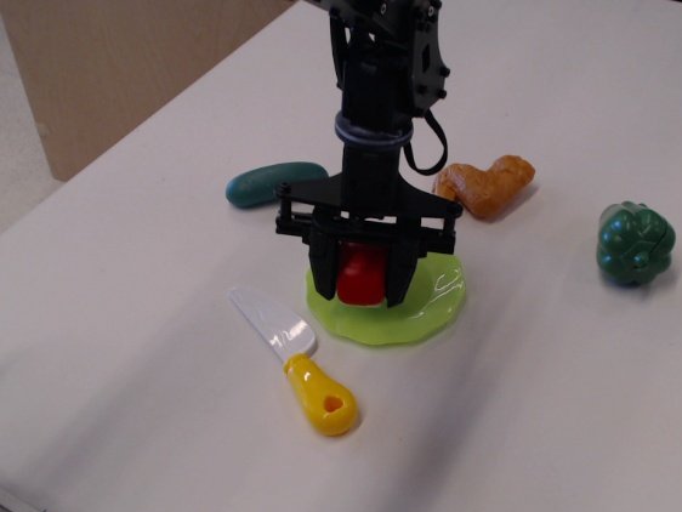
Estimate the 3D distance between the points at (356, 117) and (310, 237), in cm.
7.5
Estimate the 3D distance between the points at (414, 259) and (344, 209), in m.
0.05
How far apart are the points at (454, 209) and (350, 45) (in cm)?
10.2
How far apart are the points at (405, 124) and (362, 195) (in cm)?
4.4
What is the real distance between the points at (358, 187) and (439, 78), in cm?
6.9
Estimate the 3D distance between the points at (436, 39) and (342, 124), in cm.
6.2
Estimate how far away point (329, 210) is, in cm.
41.4
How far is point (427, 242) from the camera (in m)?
0.41
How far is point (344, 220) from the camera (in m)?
0.42
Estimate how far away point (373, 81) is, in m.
0.35
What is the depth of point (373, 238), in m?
0.41
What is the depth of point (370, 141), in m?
0.36
